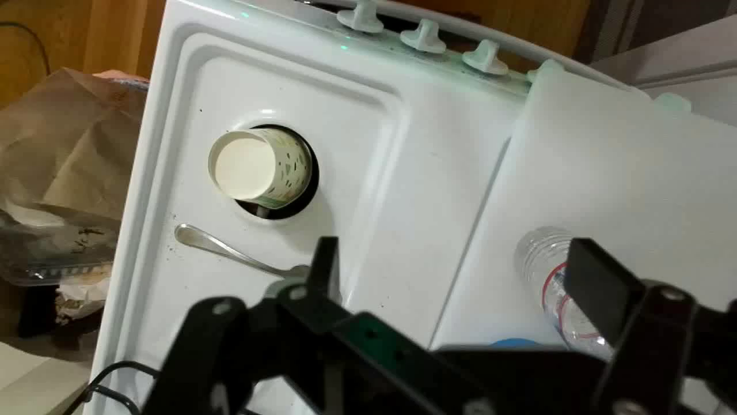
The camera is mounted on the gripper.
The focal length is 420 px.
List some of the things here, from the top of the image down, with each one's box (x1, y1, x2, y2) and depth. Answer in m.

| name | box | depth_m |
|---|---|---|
| white stove | [93, 0, 737, 374] | 0.415 |
| brown paper bag | [0, 69, 146, 347] | 0.571 |
| white cutting board | [433, 70, 737, 347] | 0.394 |
| patterned paper cup | [208, 128, 311, 209] | 0.359 |
| clear plastic container | [0, 210, 117, 286] | 0.656 |
| silver metal spoon | [174, 224, 310, 278] | 0.465 |
| clear plastic bottle | [515, 227, 611, 360] | 0.363 |

